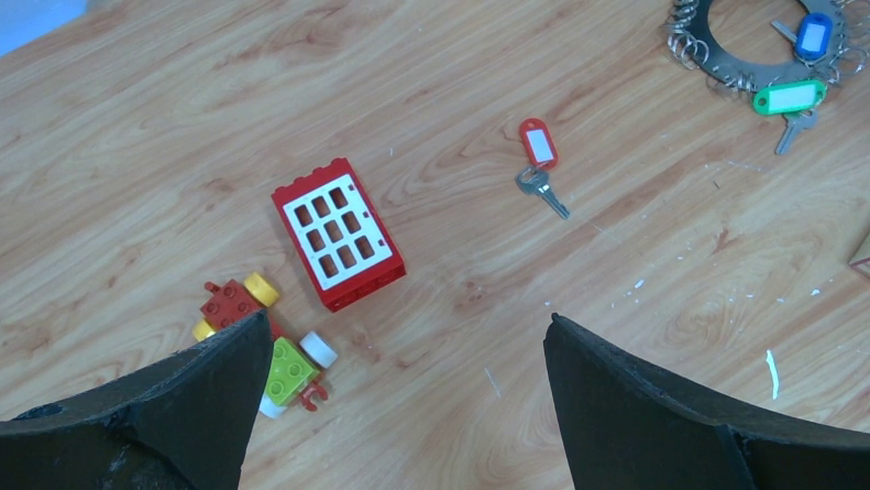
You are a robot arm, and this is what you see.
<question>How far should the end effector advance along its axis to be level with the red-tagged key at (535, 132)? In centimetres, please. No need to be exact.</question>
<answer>Around 25 centimetres forward.</answer>
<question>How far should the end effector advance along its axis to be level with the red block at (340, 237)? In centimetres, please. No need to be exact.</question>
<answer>Around 15 centimetres forward.</answer>
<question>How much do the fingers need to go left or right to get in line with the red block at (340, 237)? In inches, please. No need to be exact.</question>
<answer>For the red block at (340, 237): 2 inches left.</answer>
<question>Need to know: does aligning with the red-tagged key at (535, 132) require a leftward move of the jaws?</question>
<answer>nope</answer>
